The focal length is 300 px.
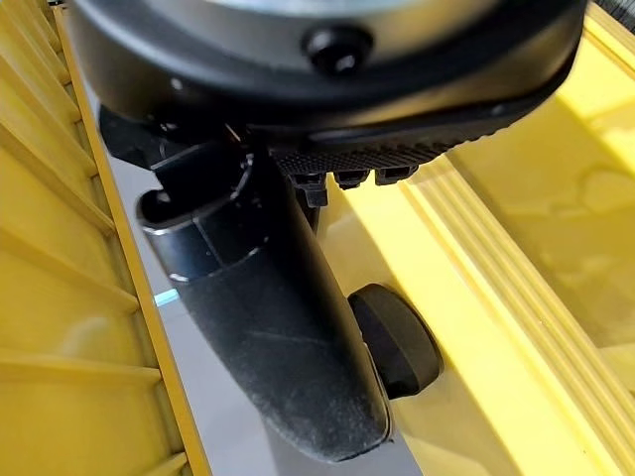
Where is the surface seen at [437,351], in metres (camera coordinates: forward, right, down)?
(0.343, 0.135, 0.118)

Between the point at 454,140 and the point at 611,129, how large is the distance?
22.33 inches

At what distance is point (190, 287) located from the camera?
0.067m

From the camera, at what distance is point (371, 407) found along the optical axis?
87mm

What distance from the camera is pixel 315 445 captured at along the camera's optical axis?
88 millimetres

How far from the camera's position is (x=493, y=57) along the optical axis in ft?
0.159

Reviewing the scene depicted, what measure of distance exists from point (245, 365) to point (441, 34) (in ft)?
0.259

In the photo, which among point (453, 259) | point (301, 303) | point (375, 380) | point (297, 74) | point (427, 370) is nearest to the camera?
point (297, 74)

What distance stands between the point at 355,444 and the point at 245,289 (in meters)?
0.061

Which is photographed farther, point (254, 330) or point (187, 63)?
point (254, 330)

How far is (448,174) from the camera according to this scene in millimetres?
290

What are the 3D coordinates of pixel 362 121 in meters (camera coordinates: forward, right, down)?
(0.054, 0.008, -0.023)

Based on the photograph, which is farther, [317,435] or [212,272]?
[317,435]

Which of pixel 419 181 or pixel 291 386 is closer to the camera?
pixel 291 386

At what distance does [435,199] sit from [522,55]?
0.787ft

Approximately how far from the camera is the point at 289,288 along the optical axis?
0.226 ft

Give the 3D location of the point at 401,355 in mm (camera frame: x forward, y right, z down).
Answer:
(335, 92, 120)

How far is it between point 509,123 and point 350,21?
38 mm

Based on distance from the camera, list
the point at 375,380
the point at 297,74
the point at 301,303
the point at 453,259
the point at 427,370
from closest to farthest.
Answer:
the point at 297,74
the point at 301,303
the point at 375,380
the point at 453,259
the point at 427,370

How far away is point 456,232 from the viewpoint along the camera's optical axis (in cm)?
26.4

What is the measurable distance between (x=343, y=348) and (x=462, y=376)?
0.303 meters

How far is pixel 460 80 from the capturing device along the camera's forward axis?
0.164 ft

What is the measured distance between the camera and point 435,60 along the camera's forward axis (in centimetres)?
4.9
